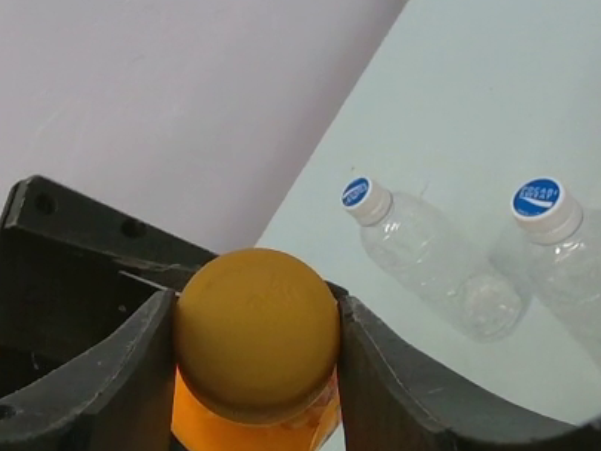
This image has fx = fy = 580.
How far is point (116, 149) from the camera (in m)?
0.785
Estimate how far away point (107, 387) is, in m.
0.087
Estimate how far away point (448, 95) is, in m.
0.723
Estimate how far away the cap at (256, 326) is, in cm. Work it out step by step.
True span ~ 3.9 cm
Endpoints: (248, 421), (264, 250)
Span in pixels = sqrt((264 - 248)**2 + (421 - 250)**2) = 172 px
Depth = focal length * true span / span in pixels = 580 * 3.9 / 172 = 13.2 cm
